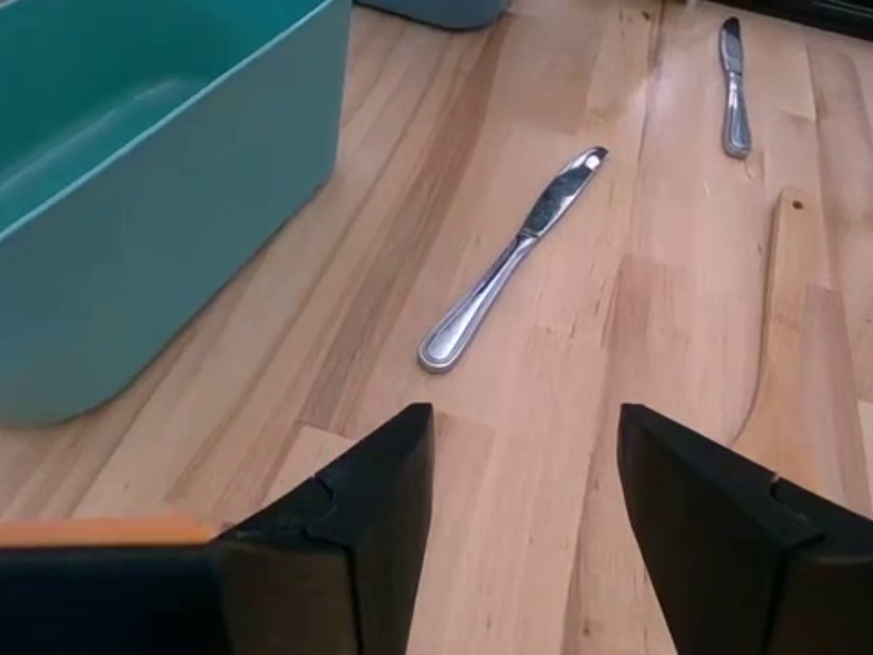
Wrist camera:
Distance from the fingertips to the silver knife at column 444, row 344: 0.190 m.
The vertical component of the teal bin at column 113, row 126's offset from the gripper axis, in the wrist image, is 0.053 m up.
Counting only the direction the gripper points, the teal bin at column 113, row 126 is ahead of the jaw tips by 0.283 m.
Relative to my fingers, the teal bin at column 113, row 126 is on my left.
